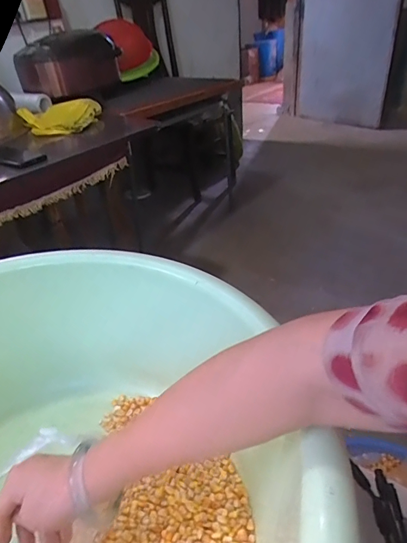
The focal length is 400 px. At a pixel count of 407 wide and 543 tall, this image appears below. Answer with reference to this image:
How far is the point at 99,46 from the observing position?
4.576 ft

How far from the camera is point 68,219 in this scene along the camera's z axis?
5.139 feet

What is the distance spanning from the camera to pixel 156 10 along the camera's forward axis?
2229 millimetres

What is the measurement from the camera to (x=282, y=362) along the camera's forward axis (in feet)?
0.904

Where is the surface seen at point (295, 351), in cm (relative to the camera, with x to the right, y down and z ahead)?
(6.2, 5.4, 27.4)

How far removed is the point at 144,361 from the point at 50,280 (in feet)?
0.588

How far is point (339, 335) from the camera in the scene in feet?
0.843

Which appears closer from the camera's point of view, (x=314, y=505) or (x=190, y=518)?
(x=314, y=505)

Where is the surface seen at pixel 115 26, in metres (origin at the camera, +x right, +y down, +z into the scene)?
(-0.379, -1.054, 1.737)

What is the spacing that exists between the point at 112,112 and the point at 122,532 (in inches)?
48.61

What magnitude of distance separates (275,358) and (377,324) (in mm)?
75

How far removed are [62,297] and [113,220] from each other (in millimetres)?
724

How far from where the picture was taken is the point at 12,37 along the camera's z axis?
1.622 metres

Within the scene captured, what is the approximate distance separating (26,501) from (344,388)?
0.939ft

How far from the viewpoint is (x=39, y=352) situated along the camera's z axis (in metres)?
0.595

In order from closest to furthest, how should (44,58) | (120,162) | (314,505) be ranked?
(314,505) < (120,162) < (44,58)

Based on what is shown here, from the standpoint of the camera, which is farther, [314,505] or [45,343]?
[45,343]

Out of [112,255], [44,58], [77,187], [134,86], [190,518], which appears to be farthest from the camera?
[134,86]

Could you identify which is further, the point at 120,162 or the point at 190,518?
the point at 120,162

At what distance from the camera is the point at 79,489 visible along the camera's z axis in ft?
1.101

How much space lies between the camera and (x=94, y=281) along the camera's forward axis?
555mm

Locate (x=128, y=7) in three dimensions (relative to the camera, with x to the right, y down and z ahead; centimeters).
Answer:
(-39.4, -139.3, 212.5)

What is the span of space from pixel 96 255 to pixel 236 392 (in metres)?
0.326
